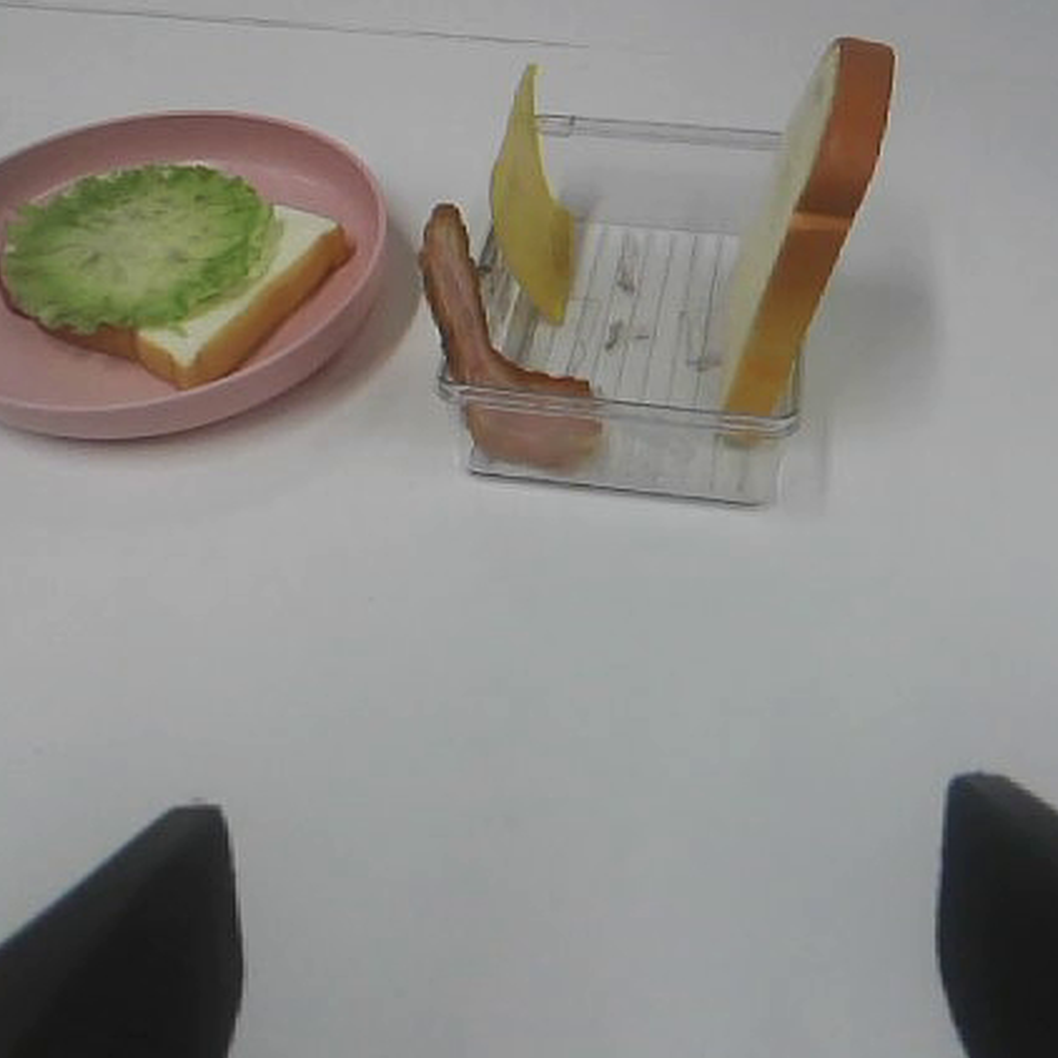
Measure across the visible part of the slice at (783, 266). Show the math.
True size ~ 13.3 cm
Edges: (728, 409), (871, 43)
Size in pixels = sqrt((871 - 728)**2 + (409 - 43)**2) = 393 px
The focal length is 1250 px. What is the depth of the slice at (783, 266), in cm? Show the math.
Distance = focal length * true size / size in pixels = 1250 * 13.3 / 393 = 42.3 cm
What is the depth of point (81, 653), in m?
0.436
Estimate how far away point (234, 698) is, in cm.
42.4
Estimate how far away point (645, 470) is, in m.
0.475
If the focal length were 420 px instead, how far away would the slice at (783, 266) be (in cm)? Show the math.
Distance = focal length * true size / size in pixels = 420 * 13.3 / 393 = 14.2 cm
